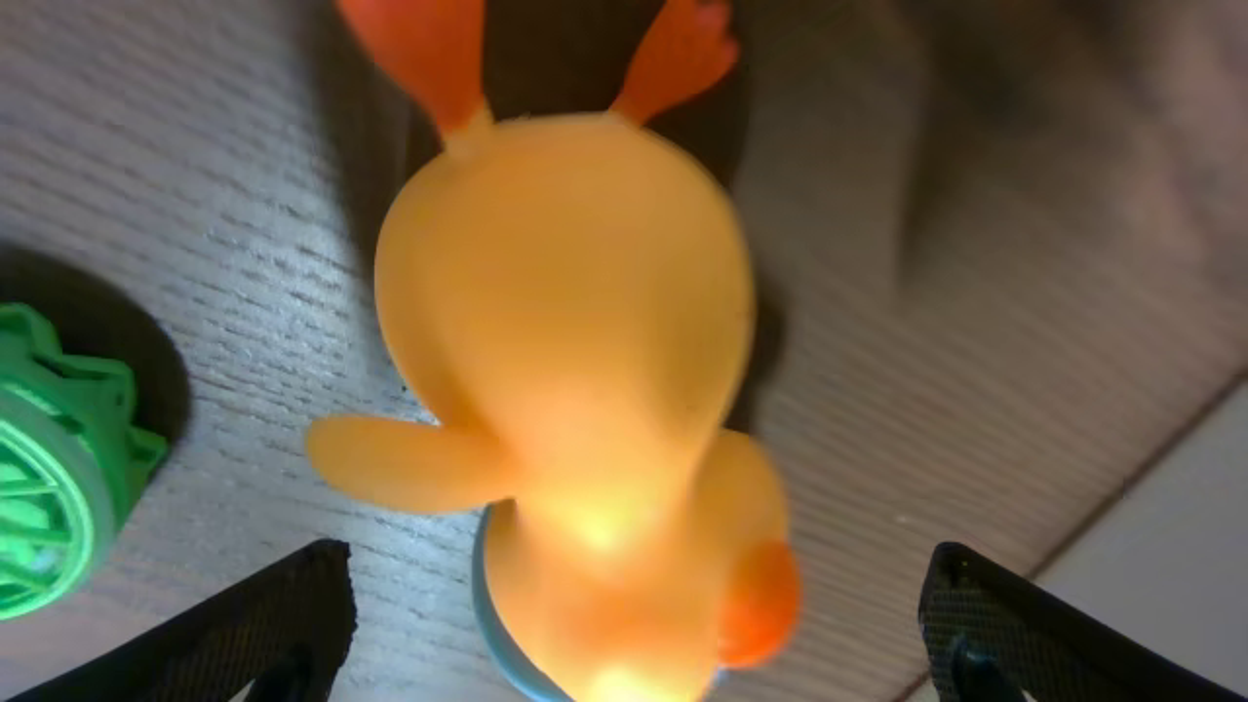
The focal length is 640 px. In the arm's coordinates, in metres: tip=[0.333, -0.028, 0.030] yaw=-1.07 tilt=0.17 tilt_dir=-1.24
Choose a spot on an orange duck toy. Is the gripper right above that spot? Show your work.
Orange duck toy: at (566, 285)
Going straight down, the gripper lands at: (621, 575)
Error right in the image: about -0.006 m
Error up in the image: about 0.045 m
Image right, in the arm's axes = (cos(yaw), sin(yaw)) = (cos(-1.07), sin(-1.07)) = (0.480, -0.877)
Image up, in the arm's axes = (-sin(yaw), cos(yaw)) = (0.877, 0.480)
Move = error right * image right + error up * image up = -0.006 * (0.480, -0.877) + 0.045 * (0.877, 0.480) = (0.037, 0.027) m
Goal = tip + move = (0.333, -0.028) + (0.037, 0.027) = (0.370, -0.001) m
Length of the move = sqrt(0.037^2 + 0.027^2) = 0.046 m
Lined up (within 0.02 m)? 0.046 >= 0.02, so no
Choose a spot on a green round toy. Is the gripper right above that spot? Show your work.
Green round toy: at (80, 459)
Going straight down, the gripper lands at: (621, 575)
Error right in the image: about -0.080 m
Error up in the image: about 0.014 m
Image right, in the arm's axes = (cos(yaw), sin(yaw)) = (cos(-1.07), sin(-1.07)) = (0.480, -0.877)
Image up, in the arm's axes = (-sin(yaw), cos(yaw)) = (0.877, 0.480)
Move = error right * image right + error up * image up = -0.080 * (0.480, -0.877) + 0.014 * (0.877, 0.480) = (-0.026, 0.077) m
Goal = tip + move = (0.333, -0.028) + (-0.026, 0.077) = (0.307, 0.049) m
Length of the move = sqrt((-0.026)^2 + 0.077^2) = 0.081 m
Lined up (within 0.02 m)? 0.081 >= 0.02, so no
